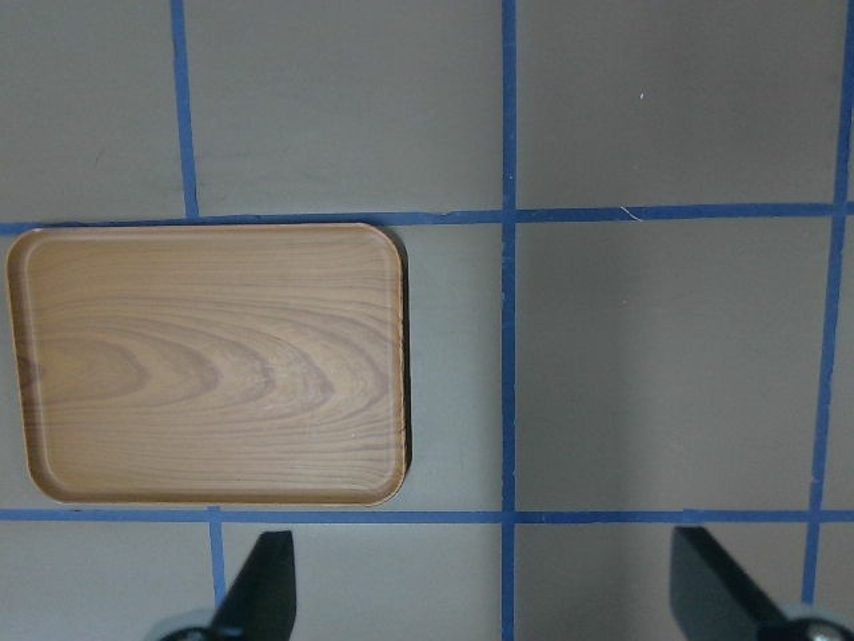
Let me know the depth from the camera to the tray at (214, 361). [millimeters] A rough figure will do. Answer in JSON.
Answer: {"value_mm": 491}
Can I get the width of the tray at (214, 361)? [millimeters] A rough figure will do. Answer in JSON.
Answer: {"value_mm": 311}
